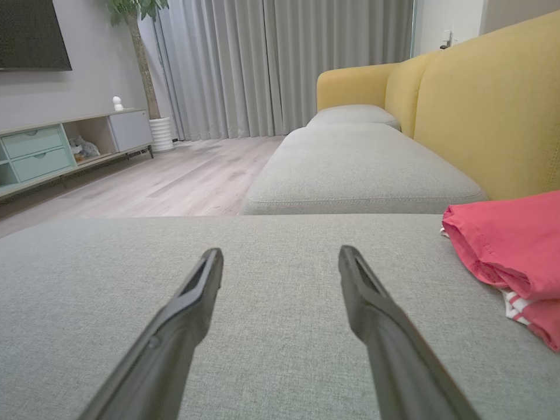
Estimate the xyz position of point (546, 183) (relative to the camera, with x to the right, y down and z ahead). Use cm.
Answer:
(47.1, -4.7, 50.2)

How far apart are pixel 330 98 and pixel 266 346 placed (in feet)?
9.210

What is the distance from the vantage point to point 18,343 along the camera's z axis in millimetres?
239

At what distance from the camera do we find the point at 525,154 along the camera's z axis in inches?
21.24

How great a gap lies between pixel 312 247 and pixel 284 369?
0.541 ft

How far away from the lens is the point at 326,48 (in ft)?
10.909

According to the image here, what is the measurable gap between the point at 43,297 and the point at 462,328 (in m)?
0.407

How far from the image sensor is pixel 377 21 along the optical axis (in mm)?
3132

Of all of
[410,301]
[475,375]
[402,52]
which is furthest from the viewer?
[402,52]

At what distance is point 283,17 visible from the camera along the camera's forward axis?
3308mm

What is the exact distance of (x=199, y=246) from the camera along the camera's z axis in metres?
0.369

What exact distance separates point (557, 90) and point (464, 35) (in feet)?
5.120

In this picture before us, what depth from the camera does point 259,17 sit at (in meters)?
3.360

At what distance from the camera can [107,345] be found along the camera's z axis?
228 millimetres

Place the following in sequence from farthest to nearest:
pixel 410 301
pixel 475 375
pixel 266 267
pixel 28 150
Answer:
pixel 28 150
pixel 266 267
pixel 410 301
pixel 475 375

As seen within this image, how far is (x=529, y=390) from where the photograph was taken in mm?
167

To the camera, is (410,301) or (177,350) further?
(410,301)

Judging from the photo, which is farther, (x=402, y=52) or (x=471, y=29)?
(x=402, y=52)

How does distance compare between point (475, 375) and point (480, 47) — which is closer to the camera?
point (475, 375)

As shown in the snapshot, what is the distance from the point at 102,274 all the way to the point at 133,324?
0.114m

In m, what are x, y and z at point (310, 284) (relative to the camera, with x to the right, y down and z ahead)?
(0.029, 0.072, 0.274)

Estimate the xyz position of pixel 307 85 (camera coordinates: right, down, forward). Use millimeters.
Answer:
(325, -1463, 3508)

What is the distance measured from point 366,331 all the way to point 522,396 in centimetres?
17.1
